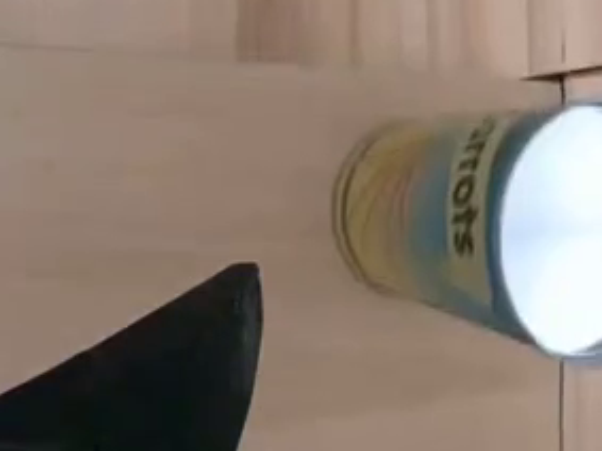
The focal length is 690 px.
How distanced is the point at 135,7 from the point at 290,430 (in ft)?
0.540

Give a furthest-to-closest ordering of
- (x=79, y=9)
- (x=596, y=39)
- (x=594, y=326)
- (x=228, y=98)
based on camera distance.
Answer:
(x=596, y=39)
(x=79, y=9)
(x=228, y=98)
(x=594, y=326)

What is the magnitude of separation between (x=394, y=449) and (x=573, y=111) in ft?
0.505

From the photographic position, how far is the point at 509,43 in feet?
1.044

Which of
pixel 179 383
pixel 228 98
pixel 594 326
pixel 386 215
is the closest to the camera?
pixel 179 383

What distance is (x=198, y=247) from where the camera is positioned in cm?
23.3

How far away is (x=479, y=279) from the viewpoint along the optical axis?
6.57 inches

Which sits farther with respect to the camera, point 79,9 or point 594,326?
point 79,9

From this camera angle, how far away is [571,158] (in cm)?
16.4

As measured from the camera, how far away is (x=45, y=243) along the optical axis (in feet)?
0.718

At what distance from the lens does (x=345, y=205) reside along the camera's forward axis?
0.241 metres

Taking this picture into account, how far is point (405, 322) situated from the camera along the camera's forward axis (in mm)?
261

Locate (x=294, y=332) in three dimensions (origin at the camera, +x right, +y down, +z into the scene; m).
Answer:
(-0.001, 0.037, 0.247)

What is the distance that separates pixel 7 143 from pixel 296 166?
89 mm

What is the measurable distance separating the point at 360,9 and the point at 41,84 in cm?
13.8

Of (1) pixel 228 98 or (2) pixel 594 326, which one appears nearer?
(2) pixel 594 326

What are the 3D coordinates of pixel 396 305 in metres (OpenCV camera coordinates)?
(0.037, 0.030, 0.260)

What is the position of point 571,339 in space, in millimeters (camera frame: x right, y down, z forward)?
(67, 28, 165)

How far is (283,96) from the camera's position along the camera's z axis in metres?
0.239

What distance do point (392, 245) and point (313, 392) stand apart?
0.234 feet

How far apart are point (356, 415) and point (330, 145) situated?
0.325 feet

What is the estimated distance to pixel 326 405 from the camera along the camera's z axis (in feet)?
0.830

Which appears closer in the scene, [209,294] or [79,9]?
[209,294]
